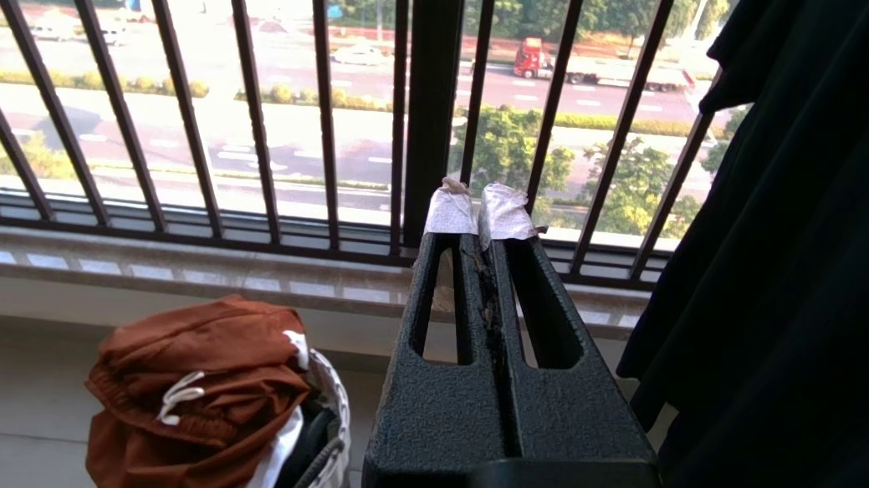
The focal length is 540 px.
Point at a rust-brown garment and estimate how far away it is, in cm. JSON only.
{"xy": [157, 462], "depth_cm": 69.9}
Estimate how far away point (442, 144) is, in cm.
96.7
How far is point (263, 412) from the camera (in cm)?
74.0
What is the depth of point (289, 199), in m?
1.136
